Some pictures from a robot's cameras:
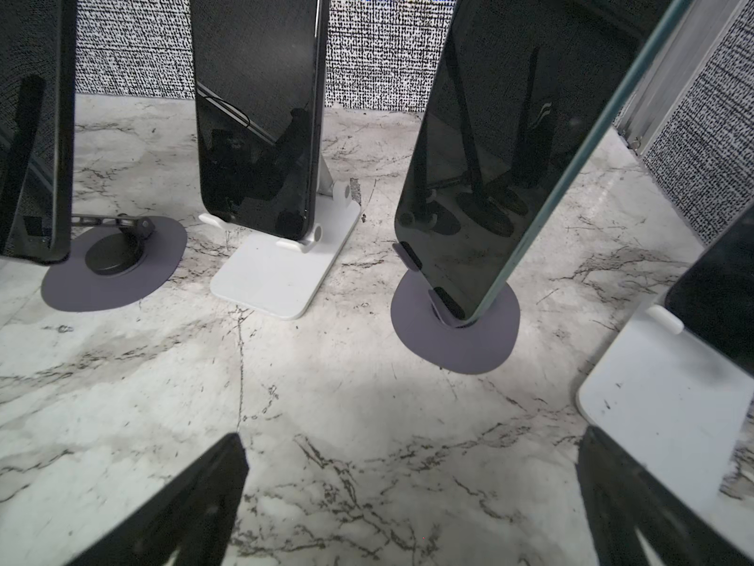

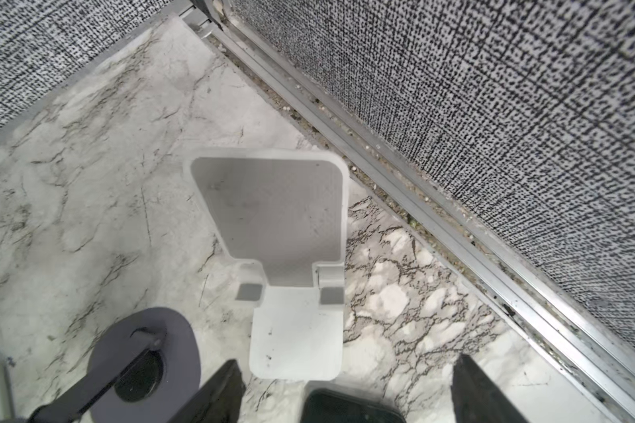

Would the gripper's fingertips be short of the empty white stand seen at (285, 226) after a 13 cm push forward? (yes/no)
No.
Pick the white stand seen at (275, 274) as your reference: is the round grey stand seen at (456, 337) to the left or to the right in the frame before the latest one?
Right.
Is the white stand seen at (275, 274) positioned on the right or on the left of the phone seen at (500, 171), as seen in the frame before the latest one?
Left.
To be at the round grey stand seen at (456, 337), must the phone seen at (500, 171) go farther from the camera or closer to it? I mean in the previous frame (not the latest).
Farther.
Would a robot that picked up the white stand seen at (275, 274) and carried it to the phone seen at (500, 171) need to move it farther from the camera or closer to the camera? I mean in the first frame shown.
Closer.
